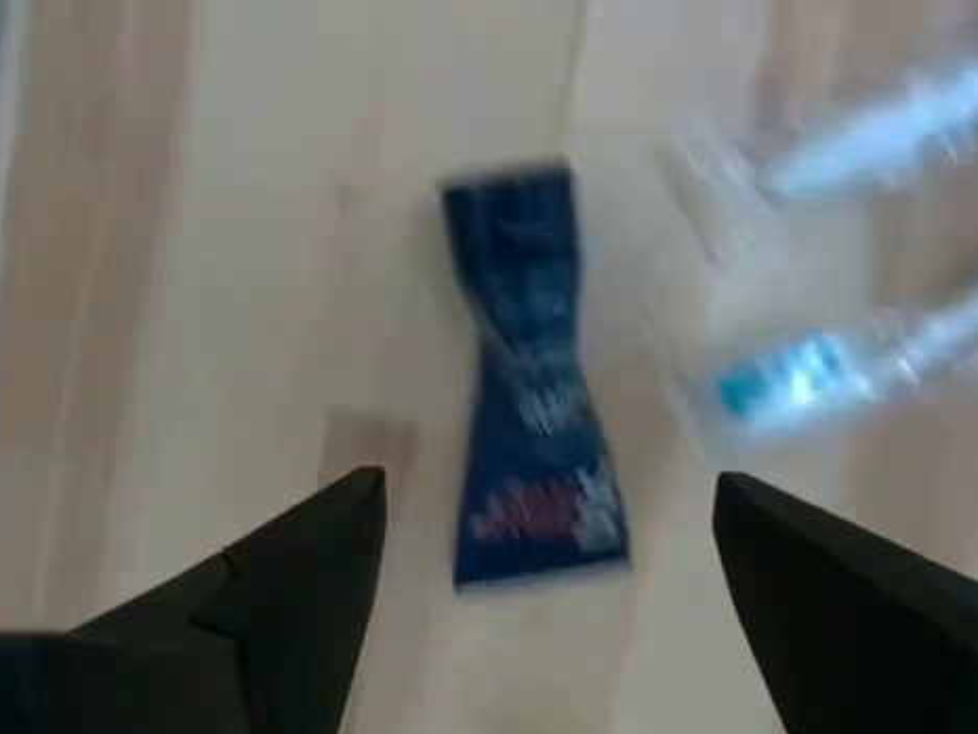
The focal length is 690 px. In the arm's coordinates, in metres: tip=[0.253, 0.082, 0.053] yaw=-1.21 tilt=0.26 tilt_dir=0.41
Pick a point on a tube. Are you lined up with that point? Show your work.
Tube: pixel (547, 505)
Where the gripper would land: (536, 446)
Error right in the image: about 0.003 m
Error up in the image: about -0.016 m
Image right, in the arm's axes = (cos(yaw), sin(yaw)) = (cos(-1.21), sin(-1.21)) = (0.353, -0.936)
Image up, in the arm's axes = (-sin(yaw), cos(yaw)) = (0.936, 0.353)
Move = error right * image right + error up * image up = 0.003 * (0.353, -0.936) + (-0.016) * (0.936, 0.353) = (-0.014, -0.008) m
Goal = tip + move = (0.253, 0.082) + (-0.014, -0.008) = (0.239, 0.074) m
Distance to move = sqrt((-0.014)^2 + (-0.008)^2) = 0.016 m
Lined up (within 0.02 m)? 0.016 < 0.02, so yes
